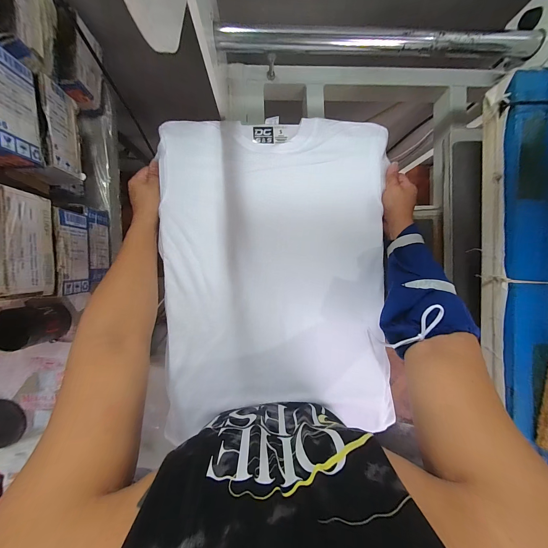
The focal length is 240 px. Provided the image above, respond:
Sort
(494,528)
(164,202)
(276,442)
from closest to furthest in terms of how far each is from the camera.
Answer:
1. (494,528)
2. (276,442)
3. (164,202)

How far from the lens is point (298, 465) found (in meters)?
0.229

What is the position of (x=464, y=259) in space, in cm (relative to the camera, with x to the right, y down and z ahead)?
(36.0, -2.7, 45.4)

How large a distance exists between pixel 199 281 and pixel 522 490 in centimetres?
43.5

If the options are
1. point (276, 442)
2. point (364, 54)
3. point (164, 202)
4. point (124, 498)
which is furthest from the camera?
point (364, 54)

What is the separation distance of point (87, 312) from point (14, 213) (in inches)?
6.72

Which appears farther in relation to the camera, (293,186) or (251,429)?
(293,186)

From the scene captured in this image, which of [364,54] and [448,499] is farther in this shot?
[364,54]

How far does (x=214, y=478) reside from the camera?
0.668 feet

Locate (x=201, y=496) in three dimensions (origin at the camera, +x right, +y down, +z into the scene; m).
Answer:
(-0.057, 0.175, 0.188)

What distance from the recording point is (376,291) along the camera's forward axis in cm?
44.2

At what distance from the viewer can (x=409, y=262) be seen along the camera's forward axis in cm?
38.0

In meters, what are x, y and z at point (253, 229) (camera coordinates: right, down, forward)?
(-0.037, -0.080, 0.431)

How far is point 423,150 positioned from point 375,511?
3.665ft

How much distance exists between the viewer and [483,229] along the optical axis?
386 mm

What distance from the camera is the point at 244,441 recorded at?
257 mm

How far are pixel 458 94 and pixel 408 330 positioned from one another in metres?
0.611

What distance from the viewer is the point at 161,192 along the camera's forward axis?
42.5 centimetres

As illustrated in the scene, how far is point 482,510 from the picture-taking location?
16.4 centimetres

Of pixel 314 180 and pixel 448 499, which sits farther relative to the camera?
pixel 314 180

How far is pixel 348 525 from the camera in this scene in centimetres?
16.8

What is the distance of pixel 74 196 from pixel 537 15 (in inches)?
35.89

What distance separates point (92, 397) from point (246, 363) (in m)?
0.236
